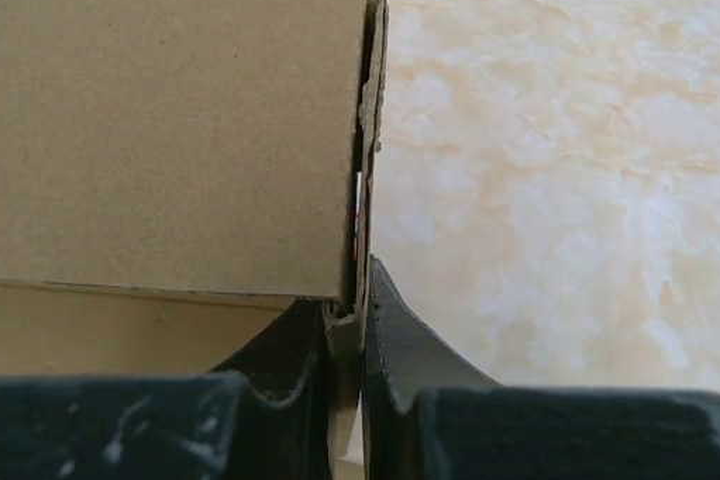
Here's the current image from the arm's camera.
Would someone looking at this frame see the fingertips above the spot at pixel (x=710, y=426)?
Yes.
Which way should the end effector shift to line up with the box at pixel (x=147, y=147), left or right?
Left, I think.
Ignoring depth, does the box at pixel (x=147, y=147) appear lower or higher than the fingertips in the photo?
The box at pixel (x=147, y=147) is higher in the photo.
